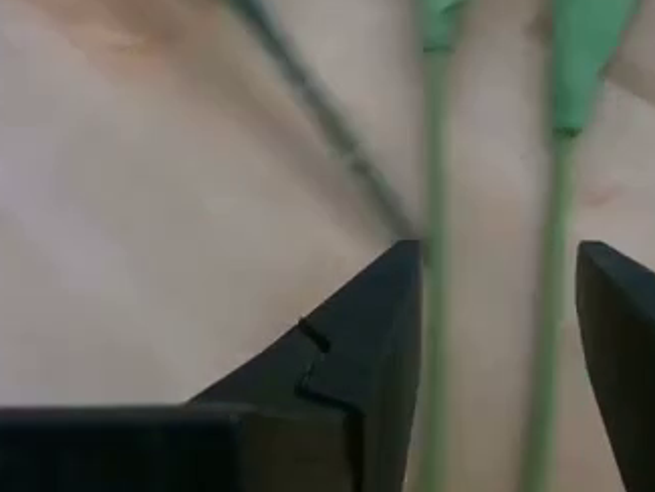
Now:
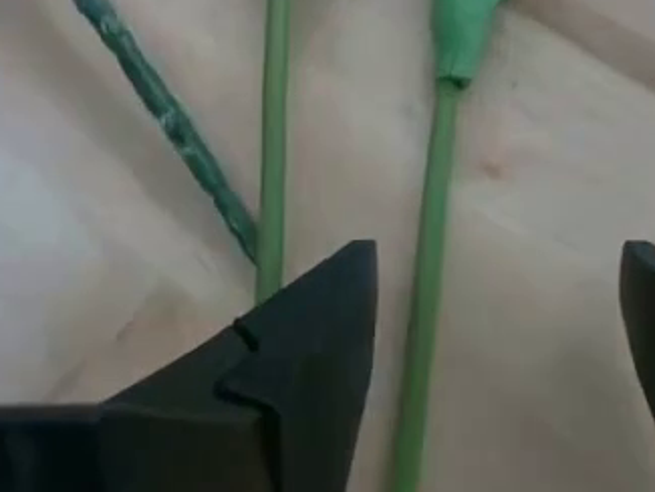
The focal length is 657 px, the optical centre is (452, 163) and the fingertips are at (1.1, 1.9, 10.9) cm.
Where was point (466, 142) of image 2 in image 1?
[577, 178]
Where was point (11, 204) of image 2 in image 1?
[233, 219]
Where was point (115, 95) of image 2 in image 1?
[311, 139]
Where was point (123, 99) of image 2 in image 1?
[317, 142]
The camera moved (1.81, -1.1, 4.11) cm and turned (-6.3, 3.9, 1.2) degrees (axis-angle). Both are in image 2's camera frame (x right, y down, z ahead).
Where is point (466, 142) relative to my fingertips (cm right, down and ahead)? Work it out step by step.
Match in image 1: (577, 178)
Lens distortion: small
Corrected for the turn = (577, 178) rotated by (6.3, -3.9, -1.2) degrees = (531, 104)
Parallax in x = 531 - 466 = 65 px
Pixels from centre = 531 - 452 = 79 px
Depth = (focal length * move right - pixels from centre * move ahead) / parallax = (657 * 1.81 - 79 * 4.11) / 65 = (1189.17 - 324.69) / 65 = 864.48 / 65 = 13.3 cm
Right of the camera = (x - centre x) * depth / focal length = (466 - 452) * 13.3 / 657 = 0.3 cm
Down from the camera = (y - centre y) * depth / focal length = (142 - 163) * 13.3 / 657 = -0.4 cm
Offset = (right, down, depth) - fingertips = (0.3, -0.4, 13.3) - (1.1, 1.9, 10.9) = (-0.8, -2.3, 2.4) cm
Between the fingers? no
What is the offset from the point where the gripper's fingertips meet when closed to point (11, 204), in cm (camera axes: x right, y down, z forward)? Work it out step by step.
Match in image 1: (233, 219)
Lens distortion: small
Corrected for the turn = (233, 219) rotated by (6.3, -3.9, -1.2) degrees = (183, 152)
Parallax in x = 183 - 11 = 172 px
Pixels from centre = 183 - 452 = -269 px
Depth = (focal length * move right - pixels from centre * move ahead) / parallax = (657 * 1.81 - (-269) * 4.11) / 172 = (1189.17 - (-1105.59)) / 172 = 2294.76 / 172 = 13.3 cm
Right of the camera = (x - centre x) * depth / focal length = (11 - 452) * 13.3 / 657 = -8.9 cm
Down from the camera = (y - centre y) * depth / focal length = (204 - 163) * 13.3 / 657 = 0.8 cm
Offset = (right, down, depth) - fingertips = (-8.9, 0.8, 13.3) - (1.1, 1.9, 10.9) = (-10.0, -1.1, 2.4) cm
Between the fingers? no
